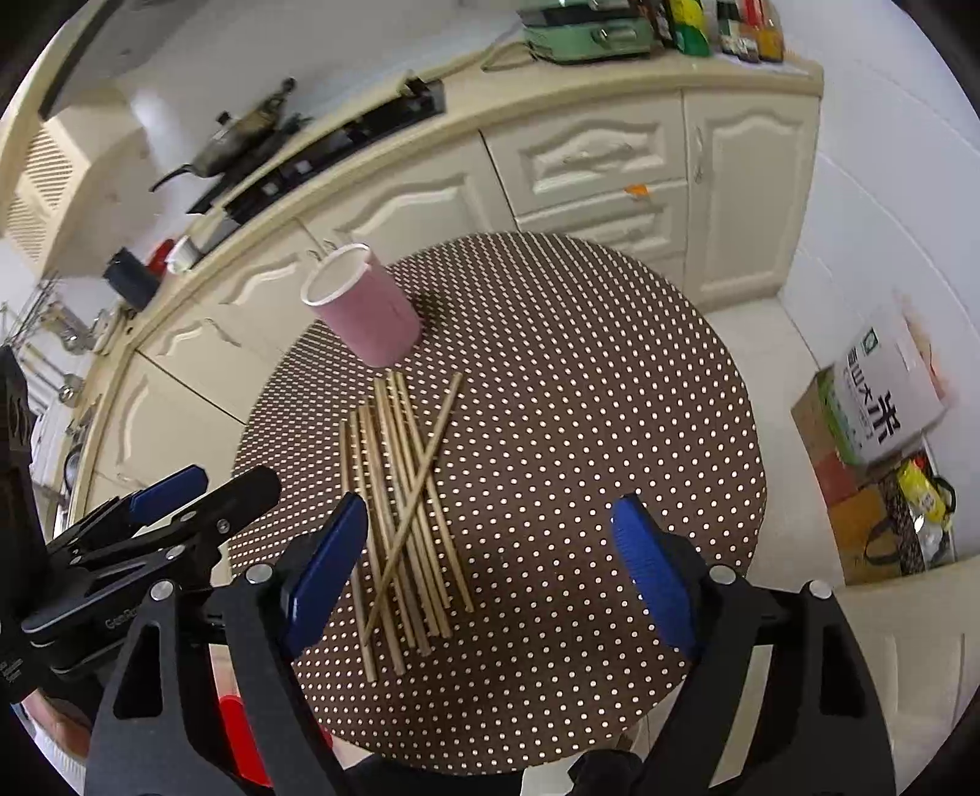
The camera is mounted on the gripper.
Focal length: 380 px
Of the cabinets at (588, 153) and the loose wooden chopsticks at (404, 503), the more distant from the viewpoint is the cabinets.
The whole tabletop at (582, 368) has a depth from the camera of 30.5cm.
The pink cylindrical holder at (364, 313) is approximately 7.5cm in width.
